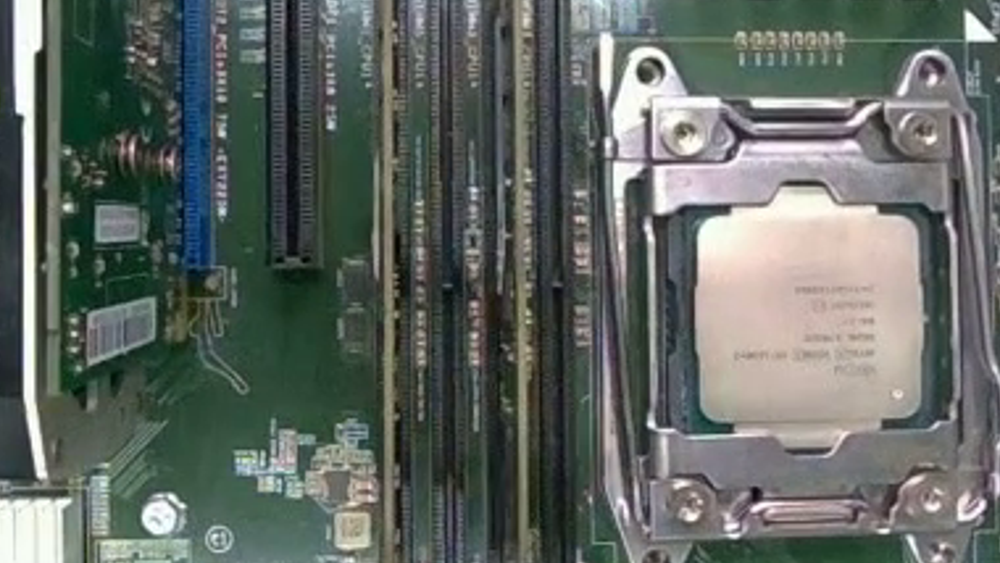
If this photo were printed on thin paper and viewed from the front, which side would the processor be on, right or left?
Right.
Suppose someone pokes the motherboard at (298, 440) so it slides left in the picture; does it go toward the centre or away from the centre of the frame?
Away from the centre.
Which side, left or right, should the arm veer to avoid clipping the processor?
Left.
